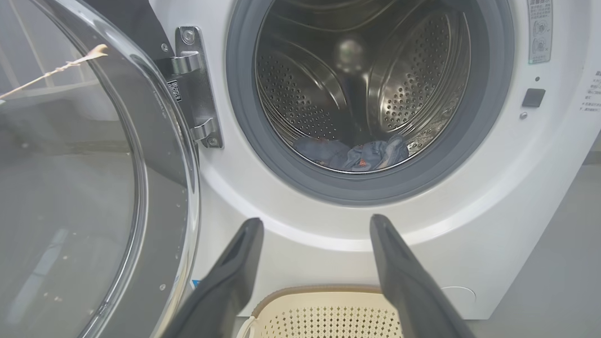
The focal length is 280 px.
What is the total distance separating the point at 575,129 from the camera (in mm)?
286

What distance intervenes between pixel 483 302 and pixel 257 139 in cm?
46.6

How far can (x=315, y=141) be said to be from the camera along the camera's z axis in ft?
1.989

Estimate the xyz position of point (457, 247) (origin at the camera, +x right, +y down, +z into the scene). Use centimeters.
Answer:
(23.0, 11.5, 38.9)

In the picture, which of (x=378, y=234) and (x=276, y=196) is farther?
(x=276, y=196)

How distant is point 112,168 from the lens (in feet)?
0.727

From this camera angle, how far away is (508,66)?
0.275 metres

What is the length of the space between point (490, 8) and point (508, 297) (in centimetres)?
57.2

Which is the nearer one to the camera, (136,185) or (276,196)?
(136,185)

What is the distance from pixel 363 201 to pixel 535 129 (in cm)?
22.9

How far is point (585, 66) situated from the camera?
9.95 inches

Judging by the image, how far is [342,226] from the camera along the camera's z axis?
0.411 metres

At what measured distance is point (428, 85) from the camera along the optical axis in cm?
57.2

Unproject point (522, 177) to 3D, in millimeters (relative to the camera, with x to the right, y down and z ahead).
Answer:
(281, 11, 326)

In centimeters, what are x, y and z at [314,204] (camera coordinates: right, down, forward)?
(2.0, 5.1, 39.7)

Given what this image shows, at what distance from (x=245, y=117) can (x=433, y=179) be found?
25.3cm

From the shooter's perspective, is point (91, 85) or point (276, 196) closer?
point (91, 85)

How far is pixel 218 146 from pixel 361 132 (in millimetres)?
354

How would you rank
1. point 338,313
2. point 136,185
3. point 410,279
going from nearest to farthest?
point 410,279 → point 136,185 → point 338,313

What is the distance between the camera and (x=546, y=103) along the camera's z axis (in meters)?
0.290

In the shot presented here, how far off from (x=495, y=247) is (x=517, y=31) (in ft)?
0.961

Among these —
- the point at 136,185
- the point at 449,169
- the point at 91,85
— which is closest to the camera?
the point at 91,85

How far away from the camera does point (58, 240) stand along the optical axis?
0.653 feet
